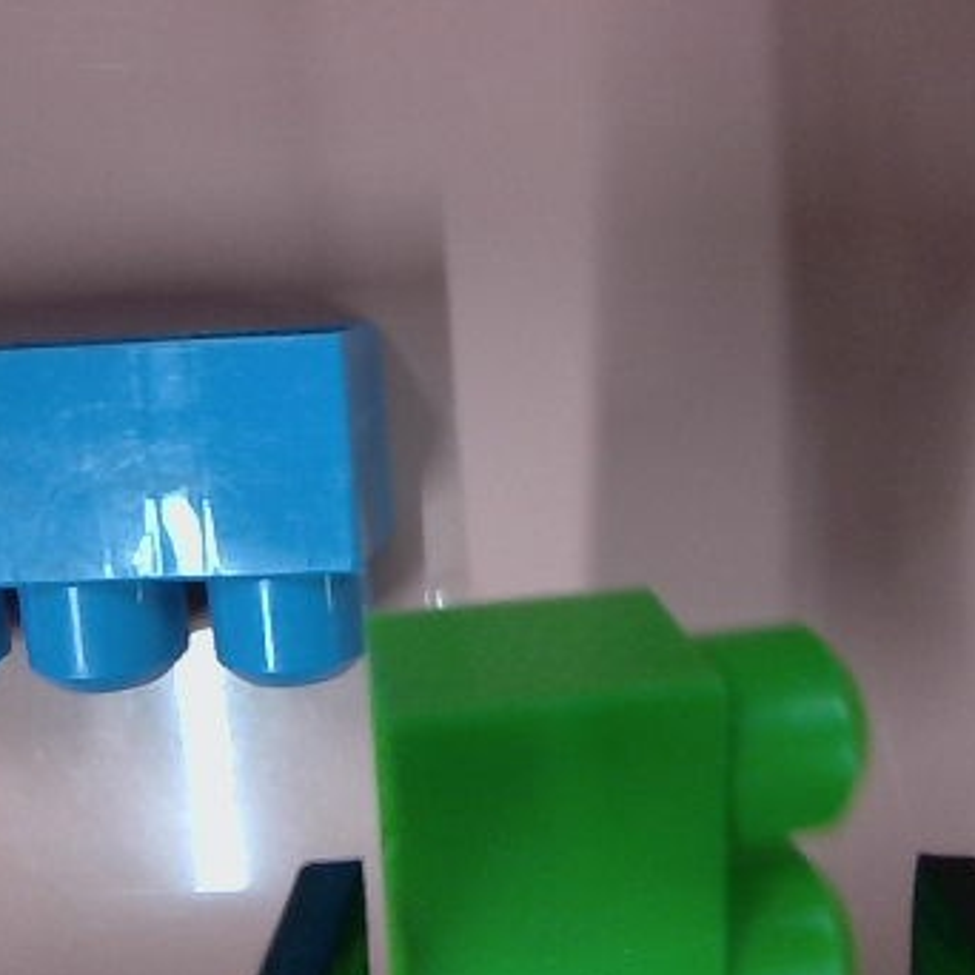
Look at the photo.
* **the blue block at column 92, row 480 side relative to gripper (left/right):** left
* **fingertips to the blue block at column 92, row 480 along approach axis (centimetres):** 5.1
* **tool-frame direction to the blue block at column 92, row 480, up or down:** up
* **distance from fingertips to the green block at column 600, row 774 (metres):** 0.037
